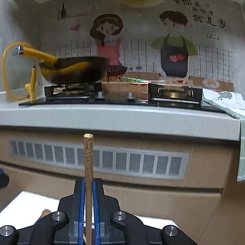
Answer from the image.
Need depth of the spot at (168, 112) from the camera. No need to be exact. roughly 0.38 m
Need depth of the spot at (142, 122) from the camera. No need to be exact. roughly 0.39 m
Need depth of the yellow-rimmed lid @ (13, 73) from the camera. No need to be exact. roughly 0.67 m
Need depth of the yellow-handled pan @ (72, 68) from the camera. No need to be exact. roughly 0.58 m
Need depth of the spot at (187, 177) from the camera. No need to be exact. roughly 0.43 m
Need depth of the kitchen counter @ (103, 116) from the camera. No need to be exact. roughly 0.40 m
